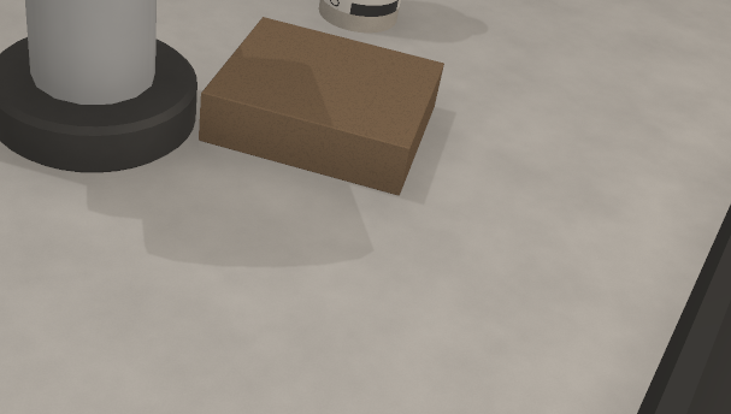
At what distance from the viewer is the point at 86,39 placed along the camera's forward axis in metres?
0.564

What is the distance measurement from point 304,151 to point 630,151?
0.254 m

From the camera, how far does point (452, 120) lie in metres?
0.708

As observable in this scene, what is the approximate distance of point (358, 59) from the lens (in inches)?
26.78

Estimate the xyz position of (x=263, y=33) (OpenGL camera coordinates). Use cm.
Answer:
(-7.5, 12.7, -69.0)

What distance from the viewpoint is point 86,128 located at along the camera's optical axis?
22.60 inches

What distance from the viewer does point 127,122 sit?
58.4 centimetres

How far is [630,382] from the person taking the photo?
1.717 feet

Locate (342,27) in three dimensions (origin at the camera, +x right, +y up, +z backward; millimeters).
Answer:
(-19, 151, -797)

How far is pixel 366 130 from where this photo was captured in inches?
23.98

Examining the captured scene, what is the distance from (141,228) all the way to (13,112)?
4.31 inches

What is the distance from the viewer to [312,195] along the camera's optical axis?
61.2 cm

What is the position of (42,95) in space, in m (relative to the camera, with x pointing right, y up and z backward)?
(-0.203, 0.070, -0.593)

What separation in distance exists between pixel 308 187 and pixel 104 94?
14.1cm

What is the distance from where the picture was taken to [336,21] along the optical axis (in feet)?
2.613
